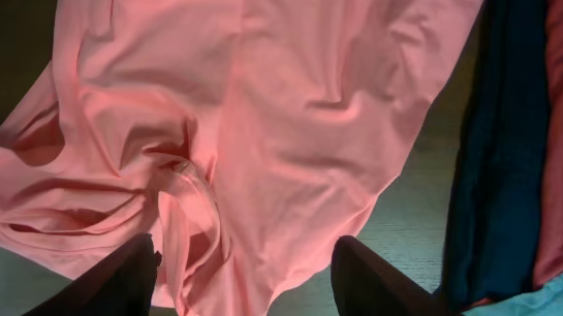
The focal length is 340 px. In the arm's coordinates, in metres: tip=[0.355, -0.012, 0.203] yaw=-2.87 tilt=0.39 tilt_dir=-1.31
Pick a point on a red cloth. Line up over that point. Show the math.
Red cloth: pixel (557, 252)
Going straight down, the gripper lands at: (242, 157)
Error right in the image ≈ 0.272 m
Error up in the image ≈ -0.077 m
Image right, in the arm's axes = (cos(yaw), sin(yaw)) = (cos(-2.87), sin(-2.87)) = (-0.963, -0.268)
Image up, in the arm's axes = (-sin(yaw), cos(yaw)) = (0.268, -0.963)
Move = error right * image right + error up * image up = 0.272 * (-0.963, -0.268) + (-0.077) * (0.268, -0.963) = (-0.283, 0.001) m
Goal = tip + move = (0.355, -0.012) + (-0.283, 0.001) = (0.072, -0.011) m
Distance to move = sqrt((-0.283)^2 + 0.001^2) = 0.283 m
Lined up before moving (within 0.02 m)? 0.283 >= 0.02, so no
